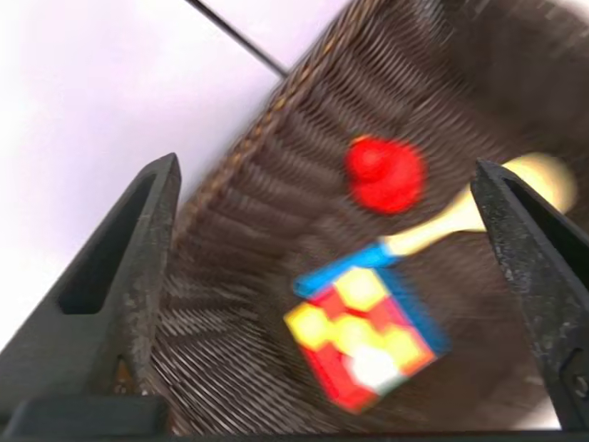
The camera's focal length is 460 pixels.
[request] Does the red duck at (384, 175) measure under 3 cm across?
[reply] No.
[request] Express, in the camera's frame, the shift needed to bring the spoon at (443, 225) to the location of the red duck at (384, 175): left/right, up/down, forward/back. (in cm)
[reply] 3.9 cm left, 3.3 cm up, 0.4 cm back.
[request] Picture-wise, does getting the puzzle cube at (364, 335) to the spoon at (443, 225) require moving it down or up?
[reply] Up.
